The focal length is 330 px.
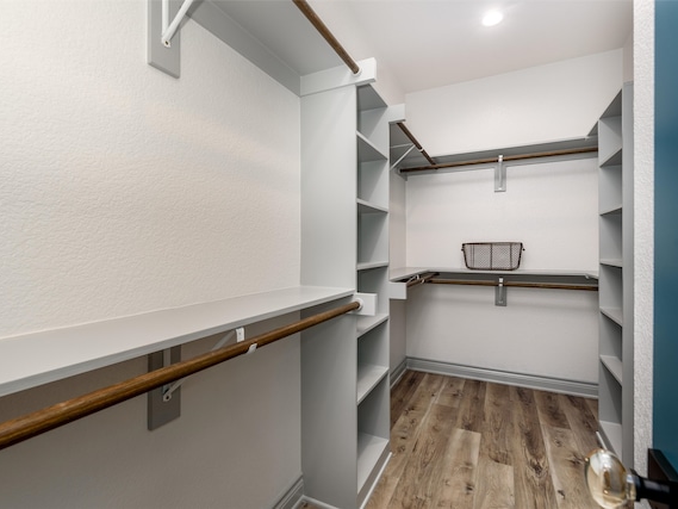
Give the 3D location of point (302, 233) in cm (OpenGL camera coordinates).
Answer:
(-16, 9, -144)

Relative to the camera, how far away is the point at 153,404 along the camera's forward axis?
0.82m

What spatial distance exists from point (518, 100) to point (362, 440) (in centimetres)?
264

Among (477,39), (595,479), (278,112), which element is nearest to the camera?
(595,479)

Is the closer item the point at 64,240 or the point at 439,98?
the point at 64,240

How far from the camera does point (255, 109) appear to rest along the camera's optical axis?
119cm

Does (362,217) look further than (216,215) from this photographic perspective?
Yes

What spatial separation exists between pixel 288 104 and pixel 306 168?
27cm

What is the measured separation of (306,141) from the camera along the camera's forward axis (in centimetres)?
143

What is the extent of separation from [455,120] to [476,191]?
62 cm

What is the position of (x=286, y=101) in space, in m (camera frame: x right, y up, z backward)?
(-0.22, 0.63, -1.36)

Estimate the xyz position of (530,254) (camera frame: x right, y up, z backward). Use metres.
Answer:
(1.48, 0.00, -2.58)

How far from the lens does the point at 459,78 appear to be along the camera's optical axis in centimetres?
269

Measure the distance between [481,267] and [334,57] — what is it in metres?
1.95

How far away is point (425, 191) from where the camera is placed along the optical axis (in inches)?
113

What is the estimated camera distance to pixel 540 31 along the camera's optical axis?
2.13 metres

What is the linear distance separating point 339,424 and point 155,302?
0.91 metres

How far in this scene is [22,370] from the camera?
419 millimetres

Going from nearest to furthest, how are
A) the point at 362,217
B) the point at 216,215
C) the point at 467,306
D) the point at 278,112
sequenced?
the point at 216,215, the point at 278,112, the point at 362,217, the point at 467,306

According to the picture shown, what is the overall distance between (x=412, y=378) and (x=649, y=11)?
8.77ft

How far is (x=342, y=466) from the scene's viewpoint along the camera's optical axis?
4.48 feet

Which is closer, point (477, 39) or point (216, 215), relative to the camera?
point (216, 215)

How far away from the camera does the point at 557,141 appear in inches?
83.9
